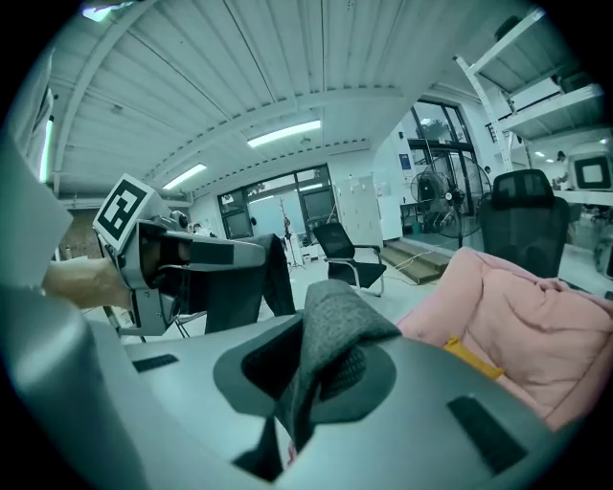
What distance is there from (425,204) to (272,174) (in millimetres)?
4362

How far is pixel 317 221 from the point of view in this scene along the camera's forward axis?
410.2 cm

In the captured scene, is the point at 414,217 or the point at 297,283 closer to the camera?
the point at 297,283

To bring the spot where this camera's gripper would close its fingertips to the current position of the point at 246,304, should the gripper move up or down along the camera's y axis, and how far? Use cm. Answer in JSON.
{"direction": "down", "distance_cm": 2.1}

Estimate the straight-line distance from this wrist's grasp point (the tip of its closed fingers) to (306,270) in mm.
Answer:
3229

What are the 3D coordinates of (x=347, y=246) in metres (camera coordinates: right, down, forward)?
(0.447, 0.030, 1.718)

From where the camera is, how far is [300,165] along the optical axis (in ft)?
11.93

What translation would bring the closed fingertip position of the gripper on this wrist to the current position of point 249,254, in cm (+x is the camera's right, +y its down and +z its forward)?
(-5.6, -4.3, 3.6)

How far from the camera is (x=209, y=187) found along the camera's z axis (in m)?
3.81

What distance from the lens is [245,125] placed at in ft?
5.63

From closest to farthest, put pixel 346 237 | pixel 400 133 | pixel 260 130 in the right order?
pixel 346 237
pixel 260 130
pixel 400 133

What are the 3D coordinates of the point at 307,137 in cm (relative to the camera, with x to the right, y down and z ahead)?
(-5.3, -238.9, 280.5)

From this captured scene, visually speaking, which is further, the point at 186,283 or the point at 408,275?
the point at 408,275

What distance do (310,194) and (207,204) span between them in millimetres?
3279

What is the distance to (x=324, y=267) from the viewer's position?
324.1cm

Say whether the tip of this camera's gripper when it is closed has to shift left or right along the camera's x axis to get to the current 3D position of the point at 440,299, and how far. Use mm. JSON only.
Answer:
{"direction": "right", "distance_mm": 408}

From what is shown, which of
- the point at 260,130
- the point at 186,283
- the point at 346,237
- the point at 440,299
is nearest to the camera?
the point at 186,283

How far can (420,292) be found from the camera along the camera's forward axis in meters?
1.48

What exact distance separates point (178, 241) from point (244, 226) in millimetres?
4609

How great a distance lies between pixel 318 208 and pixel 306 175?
3.276 feet

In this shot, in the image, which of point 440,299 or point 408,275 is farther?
point 408,275

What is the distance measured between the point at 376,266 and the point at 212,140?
3005 mm

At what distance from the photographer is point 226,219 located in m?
4.26

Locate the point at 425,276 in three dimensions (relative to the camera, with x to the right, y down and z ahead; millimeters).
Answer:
(1534, 429, 1600)

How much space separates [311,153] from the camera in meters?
3.50

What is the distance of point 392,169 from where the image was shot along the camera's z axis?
340.2 cm

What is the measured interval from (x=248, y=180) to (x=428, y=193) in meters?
5.12
